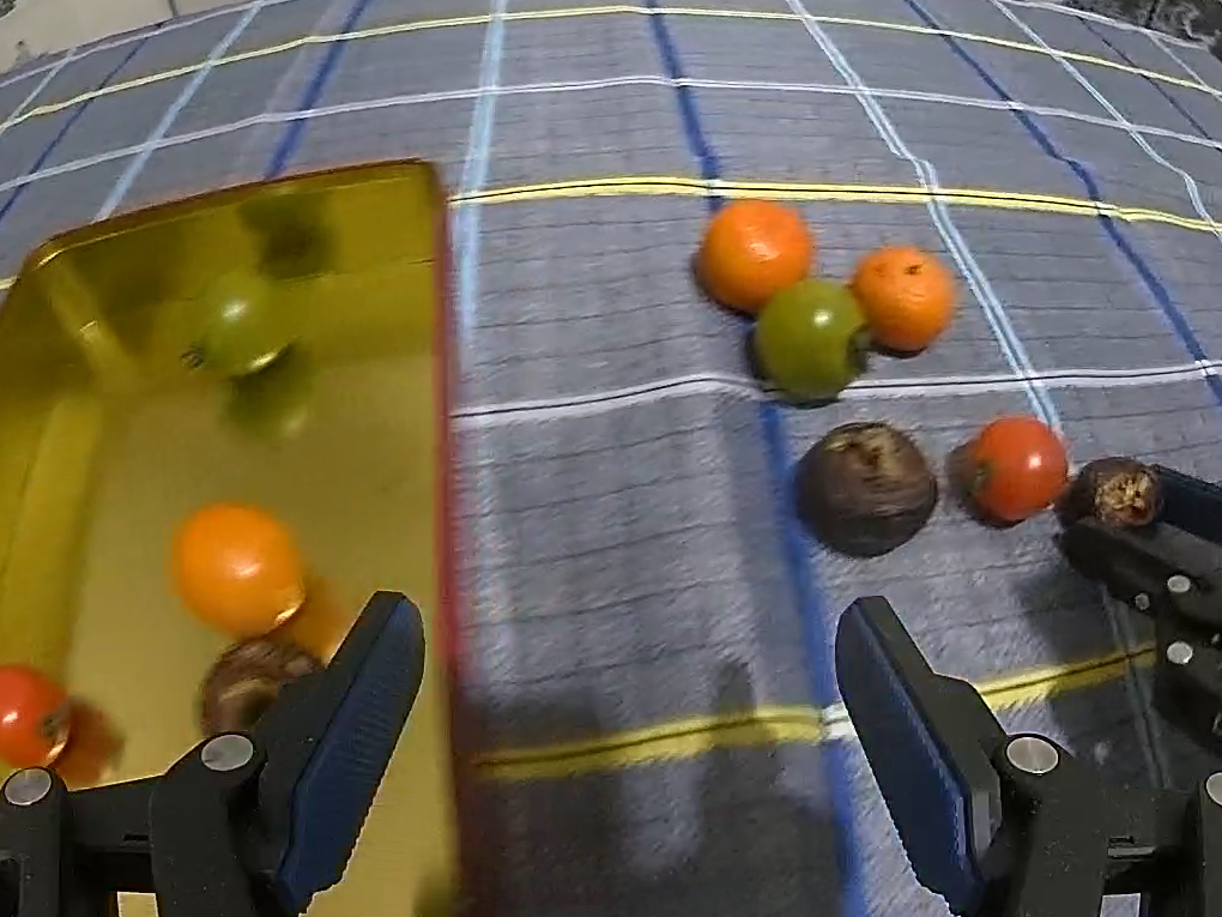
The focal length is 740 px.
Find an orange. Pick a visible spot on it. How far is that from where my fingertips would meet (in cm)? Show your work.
Where the fingertips would meet: at (623, 601), depth: about 13.1 cm
Orange: at (758, 245), depth: about 24.0 cm
Forward = object depth - fingertip depth = 24.0 - 13.1 = 10.9 cm
Right of the fingertips: about 4.5 cm
Down from the fingertips: about -9.0 cm
Total distance = sqrt(forward^2 + right^2 + down^2) = sqrt(10.9^2 + 4.5^2 + (-9.0)^2) = 14.8 cm
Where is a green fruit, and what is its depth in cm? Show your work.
Position in the image: (812, 331)
Edge pixels: (811, 279), (811, 402)
Size in the image = 402 - 279 = 123 px
Real size: about 3.8 cm
Distance from the camera = focal length * real size / size in the image = 740 * 3.8 / 123 = 22.9 cm
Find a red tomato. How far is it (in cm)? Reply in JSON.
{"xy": [1012, 471], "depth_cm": 19.2}
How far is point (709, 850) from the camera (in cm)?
14.7
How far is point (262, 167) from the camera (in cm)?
32.5
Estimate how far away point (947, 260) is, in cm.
28.4
